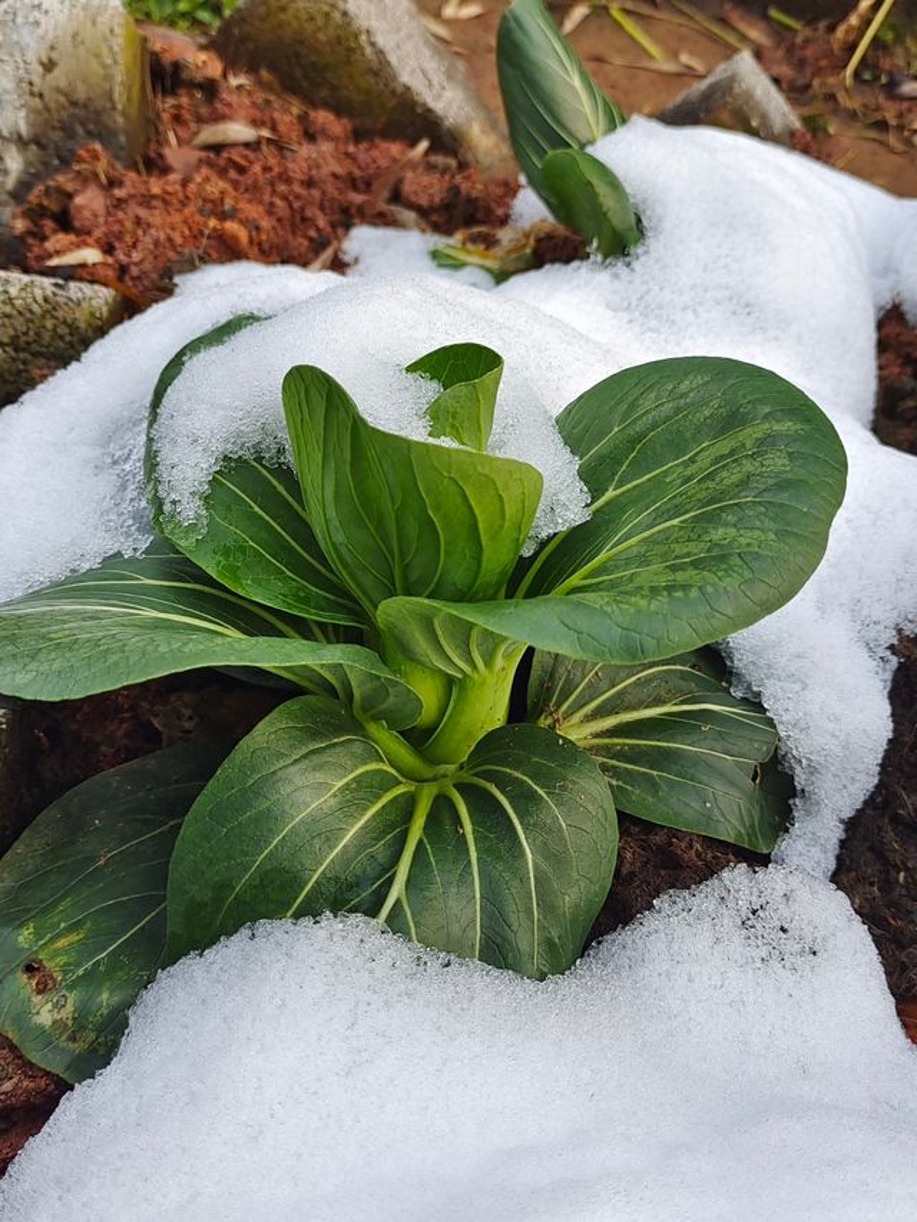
The depth at the dead leaf on soil seen at (229, 135) is 77.8 cm.
